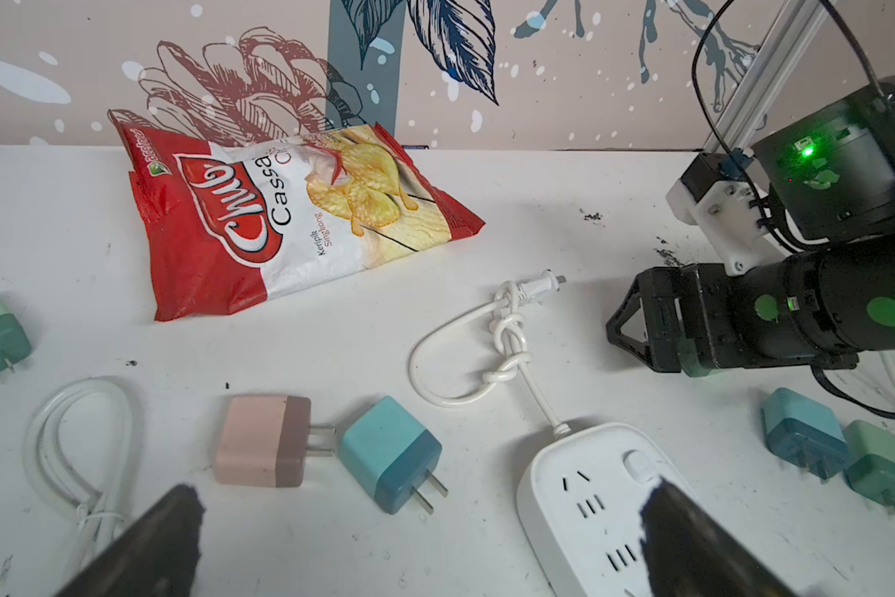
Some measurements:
If the gripper's shell got scuffed by the white power strip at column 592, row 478, which side, left or right in the camera's view, would the scuff least likely be on?
left
If the white power strip were slid sideways to the nearer side edge of the photo, which edge would it reach, right or left?
right
